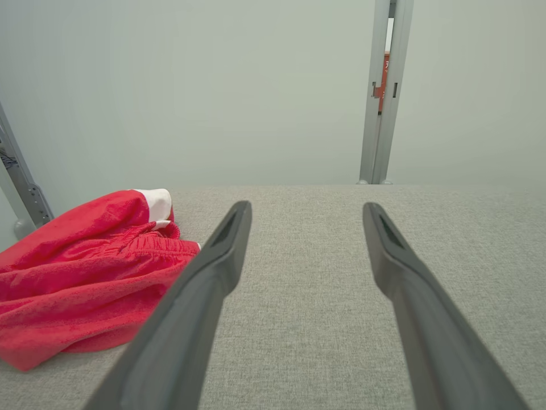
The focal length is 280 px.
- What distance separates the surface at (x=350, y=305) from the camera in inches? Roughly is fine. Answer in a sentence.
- Looking through the camera, the surface at (x=350, y=305) is about 10 inches away.
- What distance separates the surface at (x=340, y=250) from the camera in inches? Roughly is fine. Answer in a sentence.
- Looking through the camera, the surface at (x=340, y=250) is about 12 inches away.
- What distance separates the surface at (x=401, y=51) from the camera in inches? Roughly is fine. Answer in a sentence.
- Looking through the camera, the surface at (x=401, y=51) is about 23 inches away.
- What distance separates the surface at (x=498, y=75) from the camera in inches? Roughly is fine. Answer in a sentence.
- Looking through the camera, the surface at (x=498, y=75) is about 23 inches away.
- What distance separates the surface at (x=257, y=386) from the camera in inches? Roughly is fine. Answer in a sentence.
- Looking through the camera, the surface at (x=257, y=386) is about 8 inches away.
